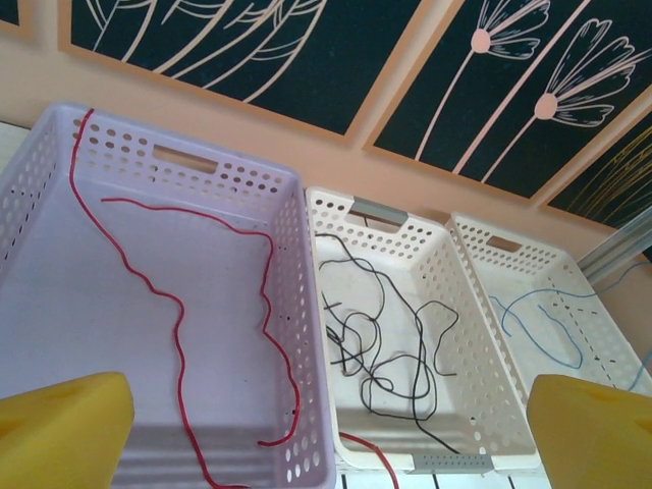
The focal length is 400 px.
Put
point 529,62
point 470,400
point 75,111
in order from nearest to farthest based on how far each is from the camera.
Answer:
point 75,111, point 470,400, point 529,62

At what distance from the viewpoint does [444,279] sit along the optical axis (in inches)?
20.30

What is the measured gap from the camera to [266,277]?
0.449 meters

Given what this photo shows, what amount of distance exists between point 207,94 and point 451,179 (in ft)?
1.193

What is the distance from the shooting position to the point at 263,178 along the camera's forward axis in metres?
0.463

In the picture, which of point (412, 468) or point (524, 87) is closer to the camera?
point (412, 468)

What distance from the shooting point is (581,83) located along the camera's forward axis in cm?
50.7

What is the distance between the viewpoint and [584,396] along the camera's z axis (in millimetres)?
78

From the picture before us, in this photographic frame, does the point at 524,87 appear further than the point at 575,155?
No

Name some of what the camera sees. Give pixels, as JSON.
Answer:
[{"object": "red cable", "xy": [181, 309]}]

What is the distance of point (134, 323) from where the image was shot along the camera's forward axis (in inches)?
13.88

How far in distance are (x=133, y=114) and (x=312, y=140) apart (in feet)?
0.688

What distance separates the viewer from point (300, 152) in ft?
1.723

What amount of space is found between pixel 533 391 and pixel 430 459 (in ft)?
0.808

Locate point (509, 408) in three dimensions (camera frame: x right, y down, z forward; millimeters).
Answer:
(181, 157, 389)

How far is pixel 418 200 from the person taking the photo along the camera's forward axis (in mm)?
623

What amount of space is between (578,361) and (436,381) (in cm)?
28.9

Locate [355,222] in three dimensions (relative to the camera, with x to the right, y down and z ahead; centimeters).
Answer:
(3.9, -3.0, 50.5)
